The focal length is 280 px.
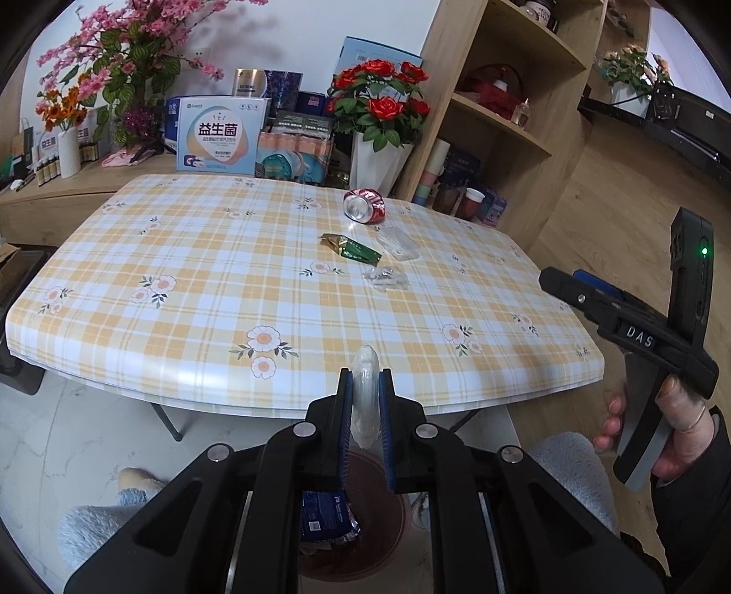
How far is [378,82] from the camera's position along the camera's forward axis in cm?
52.2

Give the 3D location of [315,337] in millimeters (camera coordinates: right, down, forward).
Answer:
(-57, 40, 331)

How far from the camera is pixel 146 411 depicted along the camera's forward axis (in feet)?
1.86

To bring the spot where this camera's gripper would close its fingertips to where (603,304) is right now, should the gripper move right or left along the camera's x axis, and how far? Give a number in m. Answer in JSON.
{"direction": "right", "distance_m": 0.147}

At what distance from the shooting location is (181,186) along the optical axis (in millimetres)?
522

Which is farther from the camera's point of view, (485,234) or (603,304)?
(485,234)

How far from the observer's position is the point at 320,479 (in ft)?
0.20

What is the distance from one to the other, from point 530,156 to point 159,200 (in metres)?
1.10

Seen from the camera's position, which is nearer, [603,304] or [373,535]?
[603,304]

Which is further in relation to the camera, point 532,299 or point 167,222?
point 532,299

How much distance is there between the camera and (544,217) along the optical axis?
82.8 centimetres

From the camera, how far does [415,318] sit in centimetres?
40.8

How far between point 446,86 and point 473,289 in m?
0.53

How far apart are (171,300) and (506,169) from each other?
43.69 inches

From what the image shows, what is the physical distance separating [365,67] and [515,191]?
0.68 meters

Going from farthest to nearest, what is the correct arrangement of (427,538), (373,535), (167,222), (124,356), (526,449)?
(526,449), (427,538), (373,535), (167,222), (124,356)

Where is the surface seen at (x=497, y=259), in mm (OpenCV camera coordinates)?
(352, -117, 677)

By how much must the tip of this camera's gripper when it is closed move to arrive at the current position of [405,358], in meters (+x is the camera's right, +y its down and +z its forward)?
(0.053, 0.034, 0.215)

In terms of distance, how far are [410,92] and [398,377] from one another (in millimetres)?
755

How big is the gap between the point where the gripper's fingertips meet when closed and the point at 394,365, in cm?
20.8

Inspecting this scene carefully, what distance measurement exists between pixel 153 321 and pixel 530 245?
111.6 cm

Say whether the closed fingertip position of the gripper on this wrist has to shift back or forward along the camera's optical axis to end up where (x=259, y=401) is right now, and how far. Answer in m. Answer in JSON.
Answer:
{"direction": "forward", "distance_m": 0.134}

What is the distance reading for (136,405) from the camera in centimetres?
56.3

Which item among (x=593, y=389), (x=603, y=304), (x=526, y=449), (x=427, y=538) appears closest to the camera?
(x=603, y=304)

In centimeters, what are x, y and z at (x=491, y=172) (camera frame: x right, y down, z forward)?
(52.2, -53.9, 97.6)

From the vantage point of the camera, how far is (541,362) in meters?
0.42

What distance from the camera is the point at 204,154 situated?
64.8cm
